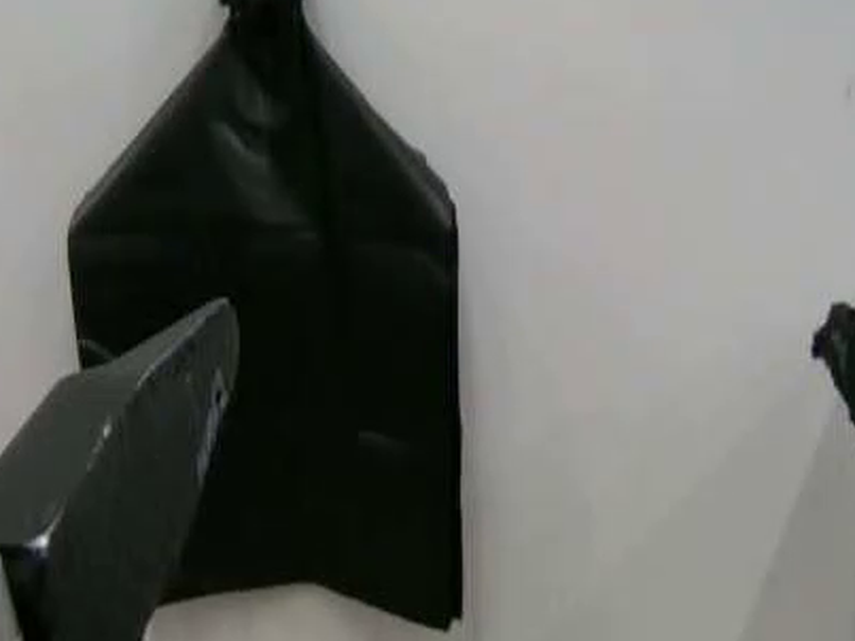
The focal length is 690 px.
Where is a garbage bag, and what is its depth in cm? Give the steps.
Position in the image: (264, 194)
Opposite edges: (71, 268), (457, 263)
Span in pixels = sqrt((457 - 71)^2 + (268 - 263)^2) = 386 px
True span: about 29.2 cm
Distance from the camera = focal length * true span / span in pixels = 690 * 29.2 / 386 = 52.2 cm
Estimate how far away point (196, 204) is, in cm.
52.8
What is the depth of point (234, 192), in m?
0.53
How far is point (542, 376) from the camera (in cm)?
58.0
